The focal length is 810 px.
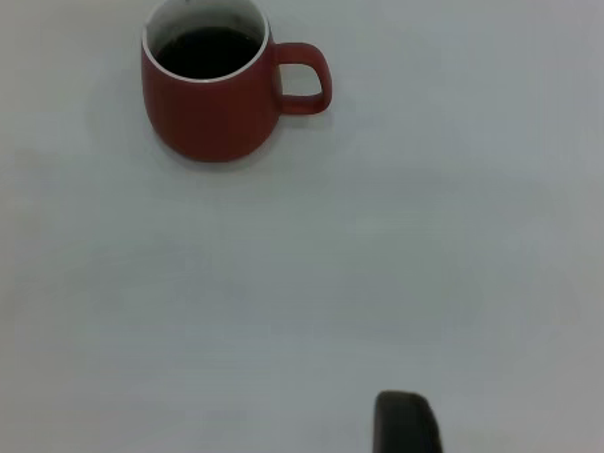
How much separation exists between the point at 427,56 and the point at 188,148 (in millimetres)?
201

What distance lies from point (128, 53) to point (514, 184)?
29.7 centimetres

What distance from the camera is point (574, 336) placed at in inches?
20.35

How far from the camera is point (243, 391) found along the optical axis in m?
0.489

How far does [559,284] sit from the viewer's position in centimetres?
53.4

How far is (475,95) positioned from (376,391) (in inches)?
9.41

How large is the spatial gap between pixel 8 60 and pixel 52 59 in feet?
0.106

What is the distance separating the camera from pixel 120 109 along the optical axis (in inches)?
22.98

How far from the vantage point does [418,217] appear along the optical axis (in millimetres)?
552

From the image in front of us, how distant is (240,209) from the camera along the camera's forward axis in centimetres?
54.9

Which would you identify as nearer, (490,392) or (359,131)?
(490,392)

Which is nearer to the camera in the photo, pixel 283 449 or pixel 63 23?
pixel 283 449

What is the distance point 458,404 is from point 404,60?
10.37 inches

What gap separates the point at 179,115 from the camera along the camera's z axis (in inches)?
20.36

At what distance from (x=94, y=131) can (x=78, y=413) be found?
204 millimetres

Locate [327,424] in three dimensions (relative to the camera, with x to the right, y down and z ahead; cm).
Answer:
(1.5, 11.7, 48.3)

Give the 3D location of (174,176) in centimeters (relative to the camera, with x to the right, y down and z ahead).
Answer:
(-8.9, -3.5, 55.9)

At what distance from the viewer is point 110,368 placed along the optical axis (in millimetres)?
492

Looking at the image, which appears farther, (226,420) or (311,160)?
(311,160)

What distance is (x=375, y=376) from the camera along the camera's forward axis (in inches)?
19.61

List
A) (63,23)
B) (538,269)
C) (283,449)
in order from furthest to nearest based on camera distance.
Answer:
1. (63,23)
2. (538,269)
3. (283,449)

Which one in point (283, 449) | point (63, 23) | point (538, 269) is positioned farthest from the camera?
point (63, 23)

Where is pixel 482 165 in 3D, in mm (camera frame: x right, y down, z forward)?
(125, -42, 574)
